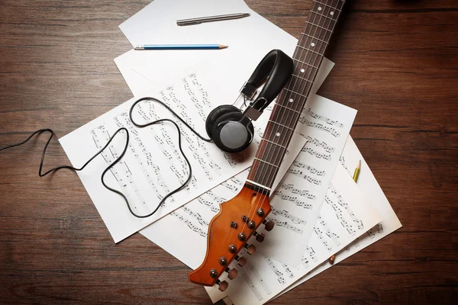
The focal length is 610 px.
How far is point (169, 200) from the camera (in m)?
1.09
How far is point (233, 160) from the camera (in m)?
1.10
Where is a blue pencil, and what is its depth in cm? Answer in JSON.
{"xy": [180, 46], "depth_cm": 112.1}
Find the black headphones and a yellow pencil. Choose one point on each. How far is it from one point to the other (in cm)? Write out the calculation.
Black headphones: pixel (240, 123), depth ≈ 103.7 cm
Yellow pencil: pixel (356, 181), depth ≈ 108.6 cm
Difference across the image ≈ 23.0 cm
Depth difference = 108.6 − 103.7 = 4.9 cm
Distance = √(difference across the image² + depth difference²) = √(23.0² + 4.9²) = 23.5 cm
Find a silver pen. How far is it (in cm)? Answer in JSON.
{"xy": [211, 19], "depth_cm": 112.8}
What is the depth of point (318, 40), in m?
1.06
